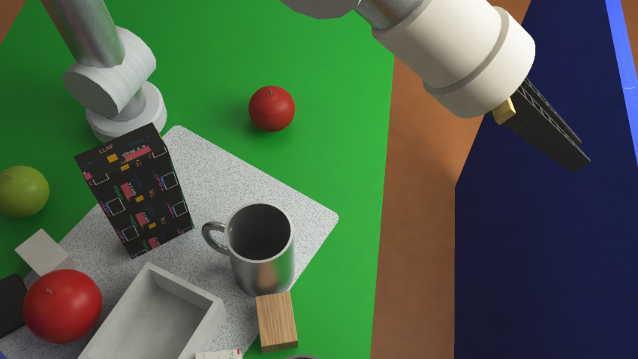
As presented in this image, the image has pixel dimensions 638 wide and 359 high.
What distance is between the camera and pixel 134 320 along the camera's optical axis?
68.8 centimetres

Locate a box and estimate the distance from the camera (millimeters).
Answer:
(137, 189), 632 millimeters

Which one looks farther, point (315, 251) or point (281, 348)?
point (315, 251)

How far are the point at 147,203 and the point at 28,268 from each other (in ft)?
0.643

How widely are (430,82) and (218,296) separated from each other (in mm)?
394

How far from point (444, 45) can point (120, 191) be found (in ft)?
1.236

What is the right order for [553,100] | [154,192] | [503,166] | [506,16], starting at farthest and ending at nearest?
[503,166], [553,100], [154,192], [506,16]

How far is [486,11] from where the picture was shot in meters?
0.421

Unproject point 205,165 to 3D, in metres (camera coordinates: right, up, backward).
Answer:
(-0.157, 0.019, -0.810)

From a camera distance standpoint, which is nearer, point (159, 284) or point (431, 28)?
point (431, 28)

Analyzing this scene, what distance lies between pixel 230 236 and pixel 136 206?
10.9 centimetres

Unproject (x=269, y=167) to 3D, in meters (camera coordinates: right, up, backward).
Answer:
(-0.069, 0.017, -0.811)

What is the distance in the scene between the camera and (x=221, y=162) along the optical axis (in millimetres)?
813

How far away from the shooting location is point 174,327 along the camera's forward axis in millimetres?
684

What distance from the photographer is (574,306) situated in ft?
2.506

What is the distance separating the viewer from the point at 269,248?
74.0 centimetres

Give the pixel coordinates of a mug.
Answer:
(257, 242)

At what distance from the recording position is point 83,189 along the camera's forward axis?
786 millimetres

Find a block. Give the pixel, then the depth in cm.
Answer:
[44,254], 70.1 cm

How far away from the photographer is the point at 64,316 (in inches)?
24.52
